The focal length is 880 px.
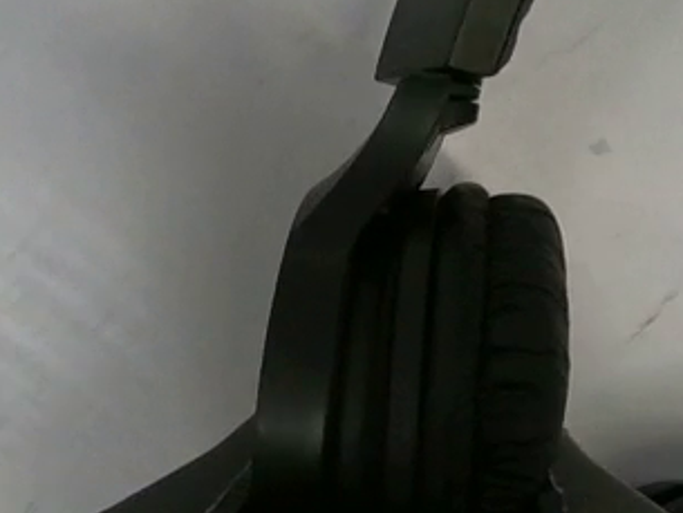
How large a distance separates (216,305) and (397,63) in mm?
55

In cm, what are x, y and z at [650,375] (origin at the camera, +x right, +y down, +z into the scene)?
(5.7, 2.2, 15.5)

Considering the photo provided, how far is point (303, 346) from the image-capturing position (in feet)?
0.302

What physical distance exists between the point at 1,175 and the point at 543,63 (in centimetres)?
8.4

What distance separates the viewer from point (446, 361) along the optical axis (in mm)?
93

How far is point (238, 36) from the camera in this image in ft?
0.441

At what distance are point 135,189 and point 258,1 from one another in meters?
0.034

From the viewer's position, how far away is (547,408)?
3.63 inches

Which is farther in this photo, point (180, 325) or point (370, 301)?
point (180, 325)

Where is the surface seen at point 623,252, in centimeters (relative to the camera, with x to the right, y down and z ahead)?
(4.9, -0.1, 14.9)

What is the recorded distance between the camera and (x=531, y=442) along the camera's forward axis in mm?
91

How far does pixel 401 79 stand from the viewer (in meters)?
0.107

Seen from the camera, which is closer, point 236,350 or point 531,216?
point 531,216

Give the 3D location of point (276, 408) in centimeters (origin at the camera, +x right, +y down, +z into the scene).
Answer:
(-0.6, 1.6, 9.0)

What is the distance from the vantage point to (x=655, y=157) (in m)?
0.146

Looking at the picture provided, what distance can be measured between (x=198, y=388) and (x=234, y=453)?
0.127 feet

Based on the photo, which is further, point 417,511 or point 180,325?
point 180,325

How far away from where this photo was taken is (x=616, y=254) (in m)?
0.149

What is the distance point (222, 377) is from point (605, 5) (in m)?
0.086

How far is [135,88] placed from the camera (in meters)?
0.135

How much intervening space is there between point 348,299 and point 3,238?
0.066 meters
